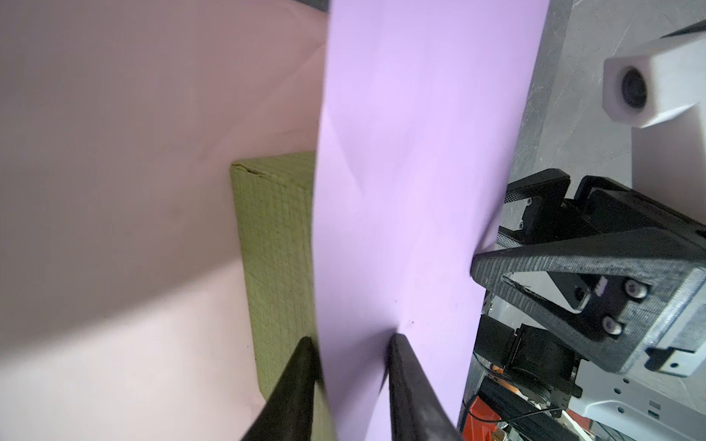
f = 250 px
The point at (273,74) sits 11 cm from the camera.
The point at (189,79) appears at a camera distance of 9 cm.
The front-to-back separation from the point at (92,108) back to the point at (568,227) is 10 cm.
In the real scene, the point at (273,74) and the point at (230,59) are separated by 2 cm, point to point.
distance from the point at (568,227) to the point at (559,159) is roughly 51 cm
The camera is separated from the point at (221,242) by 11 cm.
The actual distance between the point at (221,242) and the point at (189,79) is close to 6 cm.
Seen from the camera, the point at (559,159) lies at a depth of 56 cm.
